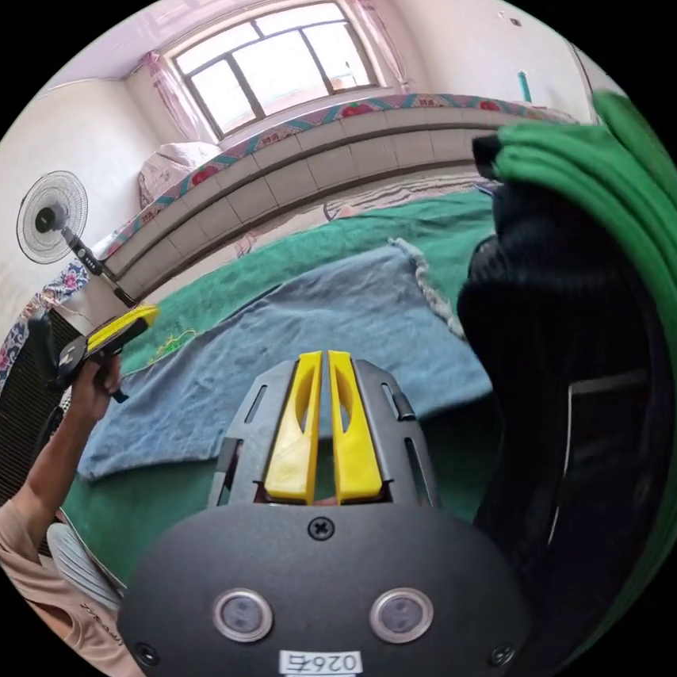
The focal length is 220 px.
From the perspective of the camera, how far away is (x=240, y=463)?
6.0 centimetres

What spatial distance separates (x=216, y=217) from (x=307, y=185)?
55.3cm

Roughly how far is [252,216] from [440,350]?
1325 mm

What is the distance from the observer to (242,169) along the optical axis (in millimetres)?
936

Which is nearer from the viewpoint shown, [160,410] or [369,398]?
[369,398]

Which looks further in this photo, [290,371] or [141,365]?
[141,365]

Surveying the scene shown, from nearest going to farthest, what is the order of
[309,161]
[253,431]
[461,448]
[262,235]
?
[253,431] → [461,448] → [262,235] → [309,161]

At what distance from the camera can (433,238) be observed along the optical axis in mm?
391

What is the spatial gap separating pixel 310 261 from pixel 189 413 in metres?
0.35

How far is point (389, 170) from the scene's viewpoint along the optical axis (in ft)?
3.49

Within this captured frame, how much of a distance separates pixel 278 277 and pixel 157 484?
44.3cm

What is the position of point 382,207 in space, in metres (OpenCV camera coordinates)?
(0.122, -0.361, 0.553)

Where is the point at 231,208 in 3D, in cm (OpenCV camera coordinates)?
(-59.8, -75.9, 108.2)

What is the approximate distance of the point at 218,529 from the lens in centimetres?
3.6

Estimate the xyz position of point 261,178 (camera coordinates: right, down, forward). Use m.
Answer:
(-0.404, -0.877, 1.002)

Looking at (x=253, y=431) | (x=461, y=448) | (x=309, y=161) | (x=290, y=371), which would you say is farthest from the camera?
(x=309, y=161)

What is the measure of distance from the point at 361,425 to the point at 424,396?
0.409 ft

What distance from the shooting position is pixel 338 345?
0.870 ft

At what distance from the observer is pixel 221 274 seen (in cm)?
53.5

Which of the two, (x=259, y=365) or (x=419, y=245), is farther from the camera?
(x=419, y=245)

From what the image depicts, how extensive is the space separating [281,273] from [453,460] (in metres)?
0.43

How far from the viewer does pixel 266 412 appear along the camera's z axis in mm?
77

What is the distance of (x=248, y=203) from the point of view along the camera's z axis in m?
1.08
